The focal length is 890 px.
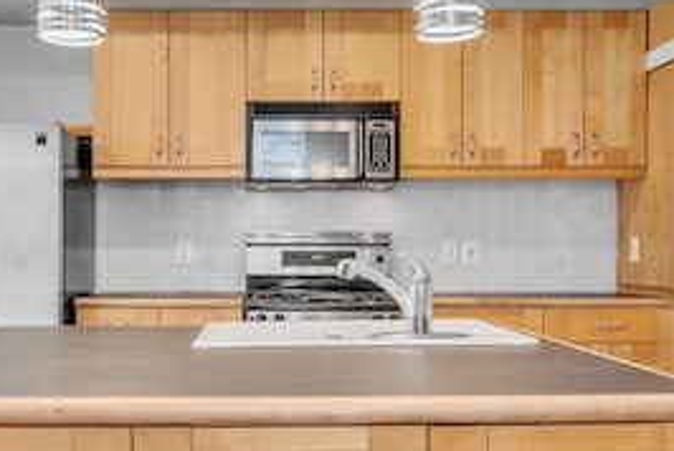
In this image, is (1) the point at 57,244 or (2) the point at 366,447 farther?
(1) the point at 57,244

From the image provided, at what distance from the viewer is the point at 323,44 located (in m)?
4.39

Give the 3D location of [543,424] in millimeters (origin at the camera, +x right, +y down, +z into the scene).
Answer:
(313, 306, 1376)

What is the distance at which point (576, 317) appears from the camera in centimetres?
414

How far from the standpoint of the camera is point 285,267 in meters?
4.57

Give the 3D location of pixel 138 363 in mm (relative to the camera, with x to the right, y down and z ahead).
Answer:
(-392, 272, 1712)

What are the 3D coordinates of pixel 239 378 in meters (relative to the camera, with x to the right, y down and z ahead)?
(-0.17, 0.27, 1.52)

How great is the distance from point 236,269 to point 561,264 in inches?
67.9

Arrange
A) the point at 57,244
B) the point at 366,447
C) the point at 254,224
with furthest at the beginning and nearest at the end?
1. the point at 254,224
2. the point at 57,244
3. the point at 366,447

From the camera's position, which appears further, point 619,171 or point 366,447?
point 619,171

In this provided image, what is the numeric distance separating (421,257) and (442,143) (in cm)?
67

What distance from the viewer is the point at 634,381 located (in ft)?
5.06

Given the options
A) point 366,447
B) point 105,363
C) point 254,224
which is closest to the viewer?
point 366,447

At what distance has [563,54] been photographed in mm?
4484

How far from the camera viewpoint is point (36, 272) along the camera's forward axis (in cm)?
385

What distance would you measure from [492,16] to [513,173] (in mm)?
771

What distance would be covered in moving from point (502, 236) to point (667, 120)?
1000 millimetres

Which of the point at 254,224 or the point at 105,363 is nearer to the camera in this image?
the point at 105,363

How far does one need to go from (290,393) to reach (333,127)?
3046mm

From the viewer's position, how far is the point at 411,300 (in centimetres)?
222

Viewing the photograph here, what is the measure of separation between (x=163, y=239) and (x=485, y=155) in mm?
1719

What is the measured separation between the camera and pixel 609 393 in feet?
4.61

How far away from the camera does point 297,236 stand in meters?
4.57
